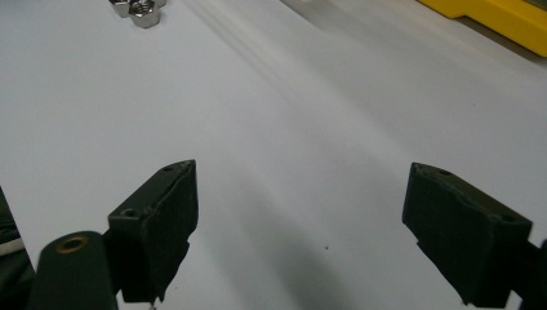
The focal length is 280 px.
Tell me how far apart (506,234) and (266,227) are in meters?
0.109

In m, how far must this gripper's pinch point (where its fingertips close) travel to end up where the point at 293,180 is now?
0.053

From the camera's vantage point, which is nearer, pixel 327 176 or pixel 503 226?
pixel 503 226

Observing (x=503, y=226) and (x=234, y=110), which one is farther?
(x=234, y=110)

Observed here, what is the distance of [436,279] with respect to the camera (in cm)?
13.6

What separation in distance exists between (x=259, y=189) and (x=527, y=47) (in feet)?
0.658

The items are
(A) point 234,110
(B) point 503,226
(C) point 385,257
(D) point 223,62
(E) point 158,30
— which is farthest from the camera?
(E) point 158,30

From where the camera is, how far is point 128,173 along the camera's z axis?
175 mm

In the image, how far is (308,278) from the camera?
0.461ft

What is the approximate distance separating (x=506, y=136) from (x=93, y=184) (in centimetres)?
25.3

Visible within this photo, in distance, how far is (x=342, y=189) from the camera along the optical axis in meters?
0.160

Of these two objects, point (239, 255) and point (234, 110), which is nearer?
point (239, 255)

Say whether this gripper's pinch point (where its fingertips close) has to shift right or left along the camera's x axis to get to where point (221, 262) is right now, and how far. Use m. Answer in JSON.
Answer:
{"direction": "left", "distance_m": 0.036}

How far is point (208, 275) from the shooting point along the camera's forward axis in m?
0.145

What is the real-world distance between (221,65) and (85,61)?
0.372ft

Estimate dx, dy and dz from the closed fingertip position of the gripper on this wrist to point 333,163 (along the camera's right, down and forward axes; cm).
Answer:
(2.7, -0.1, 5.5)

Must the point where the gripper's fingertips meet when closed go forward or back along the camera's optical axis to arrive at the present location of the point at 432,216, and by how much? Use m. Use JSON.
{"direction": "back", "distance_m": 0.030}

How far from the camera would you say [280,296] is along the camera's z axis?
13.8cm

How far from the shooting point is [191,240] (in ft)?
0.504

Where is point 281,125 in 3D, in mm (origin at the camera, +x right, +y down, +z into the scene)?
(6, -19, 182)

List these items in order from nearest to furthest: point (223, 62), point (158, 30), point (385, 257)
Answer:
point (385, 257), point (223, 62), point (158, 30)

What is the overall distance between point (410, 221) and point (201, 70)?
175 millimetres

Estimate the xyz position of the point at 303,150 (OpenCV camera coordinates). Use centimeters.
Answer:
(1.9, -0.3, 17.3)

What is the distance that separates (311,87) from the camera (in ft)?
0.636

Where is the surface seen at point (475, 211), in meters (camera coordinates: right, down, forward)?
(0.050, 0.014, 0.068)

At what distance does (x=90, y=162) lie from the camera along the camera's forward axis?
0.596ft

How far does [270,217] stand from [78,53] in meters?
0.212
